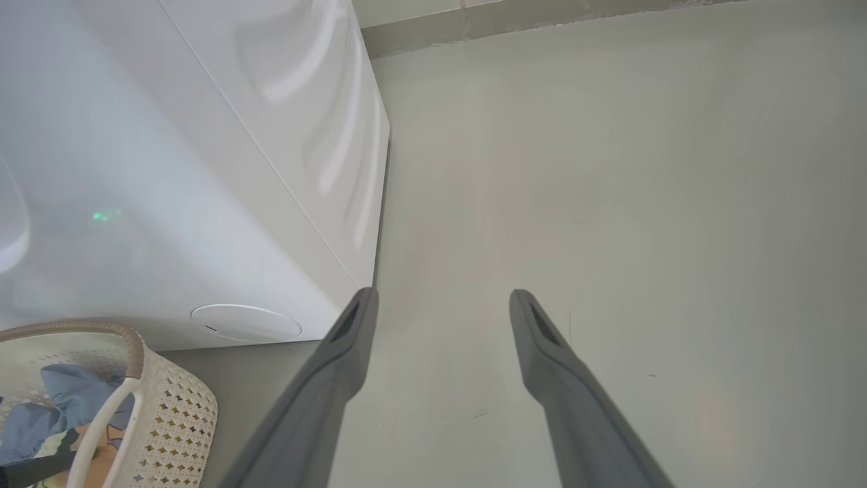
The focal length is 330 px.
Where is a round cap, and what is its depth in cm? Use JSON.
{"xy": [245, 323], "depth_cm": 32.9}
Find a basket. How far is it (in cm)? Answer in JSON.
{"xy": [177, 407], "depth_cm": 30.9}
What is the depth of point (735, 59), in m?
0.566
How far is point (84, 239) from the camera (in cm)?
21.7
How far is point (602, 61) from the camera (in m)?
0.639
